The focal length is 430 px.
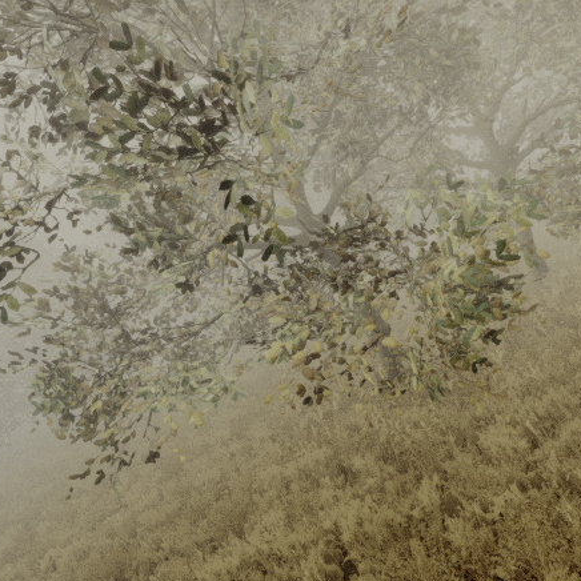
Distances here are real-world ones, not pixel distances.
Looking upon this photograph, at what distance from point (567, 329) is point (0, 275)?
892cm

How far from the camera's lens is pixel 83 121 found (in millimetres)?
4437

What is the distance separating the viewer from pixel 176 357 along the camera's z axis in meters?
9.19

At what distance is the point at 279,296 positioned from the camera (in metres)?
6.56

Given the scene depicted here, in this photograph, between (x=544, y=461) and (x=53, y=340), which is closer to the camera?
(x=544, y=461)

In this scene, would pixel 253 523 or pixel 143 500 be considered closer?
pixel 253 523

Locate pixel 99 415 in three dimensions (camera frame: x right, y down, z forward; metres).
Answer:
(-3.36, 2.14, 7.89)

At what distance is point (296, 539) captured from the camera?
5.98m

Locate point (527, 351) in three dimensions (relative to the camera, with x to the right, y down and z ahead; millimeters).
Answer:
(4468, 1096, 8101)

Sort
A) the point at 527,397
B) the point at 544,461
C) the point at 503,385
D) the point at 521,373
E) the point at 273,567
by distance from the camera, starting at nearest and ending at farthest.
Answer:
the point at 544,461 < the point at 273,567 < the point at 527,397 < the point at 503,385 < the point at 521,373

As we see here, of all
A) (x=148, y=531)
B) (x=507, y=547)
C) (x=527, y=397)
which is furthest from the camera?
(x=148, y=531)

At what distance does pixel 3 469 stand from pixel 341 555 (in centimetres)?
2583

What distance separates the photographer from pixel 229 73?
10.3 feet

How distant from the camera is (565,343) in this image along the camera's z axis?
26.1 ft

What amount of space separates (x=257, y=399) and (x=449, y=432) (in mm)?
8489

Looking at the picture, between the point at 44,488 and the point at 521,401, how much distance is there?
15.6 m

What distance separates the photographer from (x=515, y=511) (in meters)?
4.95

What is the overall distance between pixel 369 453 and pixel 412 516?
1.94 m

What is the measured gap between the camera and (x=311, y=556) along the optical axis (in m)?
5.37

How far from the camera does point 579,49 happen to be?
7.79m

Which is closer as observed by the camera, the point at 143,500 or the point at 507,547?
the point at 507,547

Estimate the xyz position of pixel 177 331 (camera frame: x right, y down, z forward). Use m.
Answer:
(-2.48, 0.84, 9.66)

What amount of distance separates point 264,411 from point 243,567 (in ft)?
20.3
